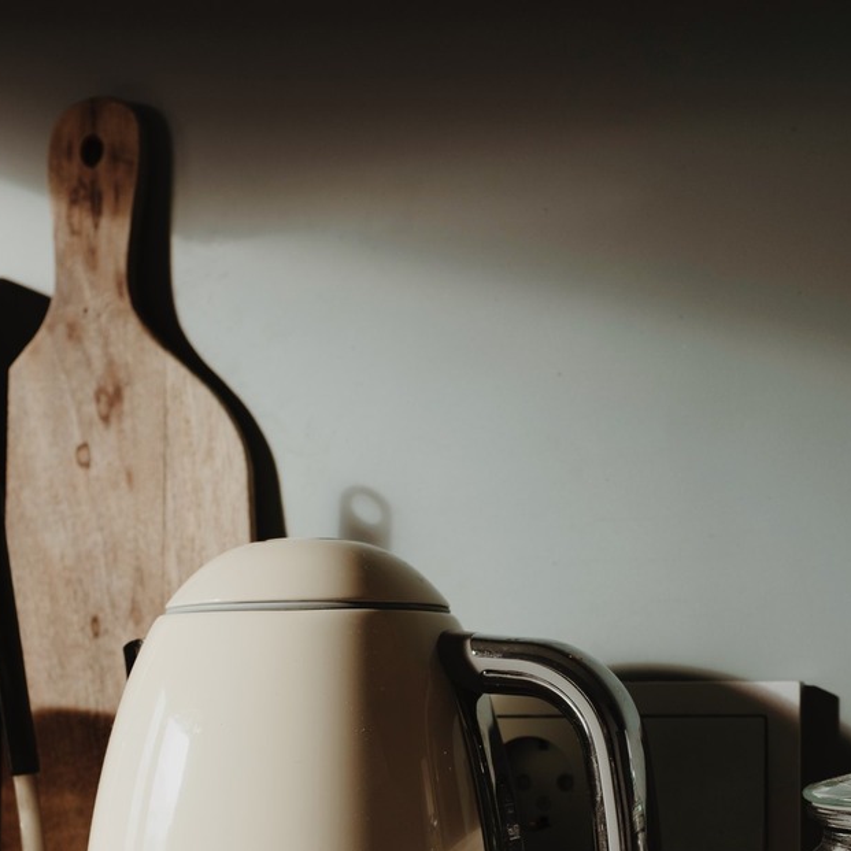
the kettle lid at (304, 578) camera depth: 763 millimeters
depth to the surface at (355, 274): 942 millimeters
Distance (the kettle lid at (304, 578), the surface at (204, 711)): 58 millimeters
the surface at (525, 470) depth value: 911 millimeters
